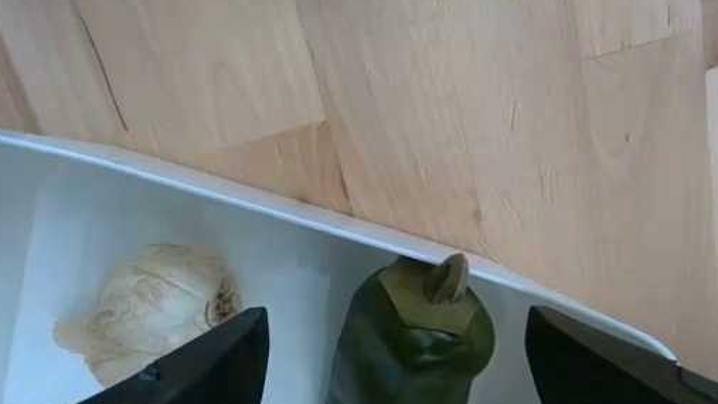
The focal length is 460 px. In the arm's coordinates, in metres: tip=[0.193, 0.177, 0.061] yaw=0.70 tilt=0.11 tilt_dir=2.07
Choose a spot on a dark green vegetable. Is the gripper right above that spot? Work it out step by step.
Dark green vegetable: at (407, 377)
Going straight down, the gripper lands at: (407, 327)
Gap right in the image ≈ 0.000 m
Gap up in the image ≈ -0.014 m
Image right, in the arm's axes = (cos(yaw), sin(yaw)) = (cos(0.70), sin(0.70)) = (0.765, 0.644)
Image up, in the arm's axes = (-sin(yaw), cos(yaw)) = (-0.644, 0.765)
Move = gap right * image right + gap up * image up = 0.000 * (0.765, 0.644) + (-0.014) * (-0.644, 0.765) = (0.009, -0.011) m
New position = tip + move = (0.193, 0.177) + (0.009, -0.011) = (0.202, 0.166) m
Distance to move = sqrt(0.009^2 + (-0.011)^2) = 0.014 m
Lined up (within 0.02 m)? 0.014 < 0.02, so yes
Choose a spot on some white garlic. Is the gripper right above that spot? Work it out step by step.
White garlic: at (145, 316)
Going straight down, the gripper lands at: (407, 327)
Gap right in the image ≈ -0.069 m
Gap up in the image ≈ -0.002 m
Image right, in the arm's axes = (cos(yaw), sin(yaw)) = (cos(0.70), sin(0.70)) = (0.765, 0.644)
Image up, in the arm's axes = (-sin(yaw), cos(yaw)) = (-0.644, 0.765)
Move = gap right * image right + gap up * image up = -0.069 * (0.765, 0.644) + (-0.002) * (-0.644, 0.765) = (-0.051, -0.046) m
New position = tip + move = (0.193, 0.177) + (-0.051, -0.046) = (0.142, 0.131) m
Distance to move = sqrt((-0.051)^2 + (-0.046)^2) = 0.069 m
Lined up (within 0.02 m)? 0.069 >= 0.02, so no
